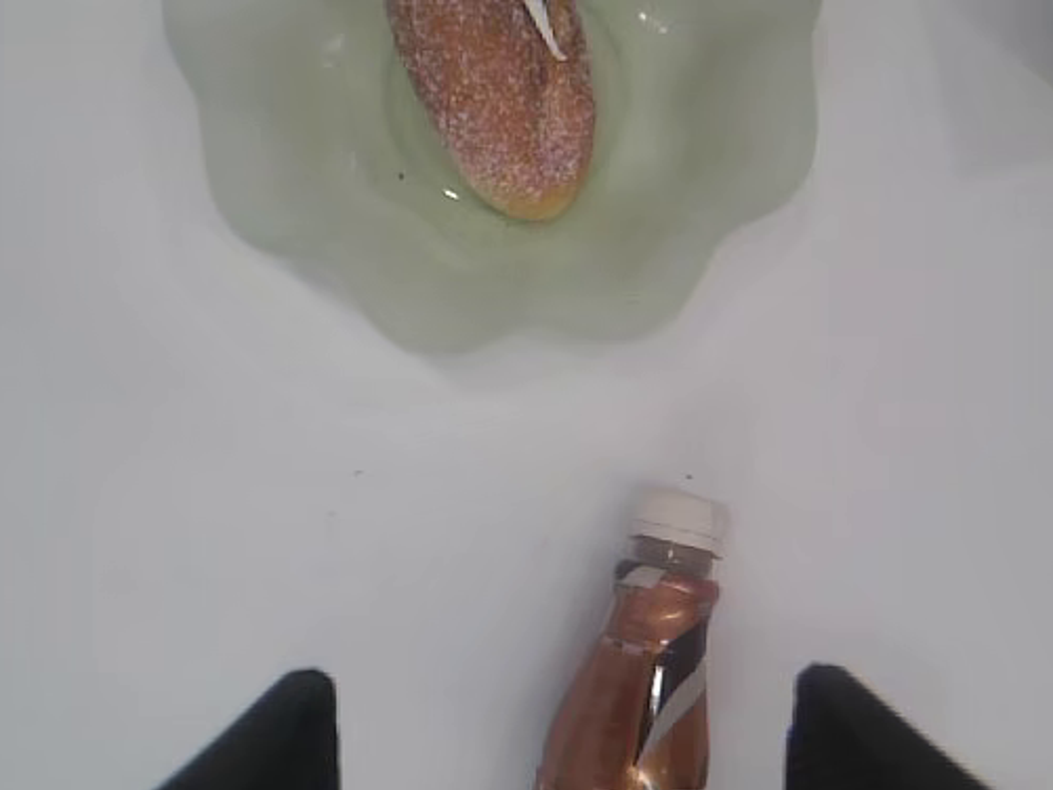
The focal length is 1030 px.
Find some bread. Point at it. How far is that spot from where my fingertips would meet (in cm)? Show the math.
Where the fingertips would meet: pixel (563, 743), depth ≈ 12.0 cm
Bread: pixel (492, 95), depth ≈ 33.9 cm
Forward = object depth - fingertip depth = 33.9 - 12.0 = 21.9 cm
Right of the fingertips ≈ -1.9 cm
Down from the fingertips ≈ -15.4 cm
Straight-line distance = √(forward² + right² + down²) = √(21.9² + (-1.9)² + (-15.4)²) = 26.8 cm
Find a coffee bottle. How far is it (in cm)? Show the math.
Pixel: (631, 786)
Edge pixels: (551, 723), (707, 758)
Apparent size = √((707 - 551)² + (758 - 723)²) = 160 px
True size ≈ 5.4 cm
Distance = focal length × true size / apparent size = 1030 × 5.4 / 160 = 34.8 cm
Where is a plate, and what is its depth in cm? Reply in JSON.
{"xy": [713, 169], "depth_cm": 36.7}
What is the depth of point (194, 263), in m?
0.40
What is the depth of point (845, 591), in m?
0.39
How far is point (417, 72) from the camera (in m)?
0.34
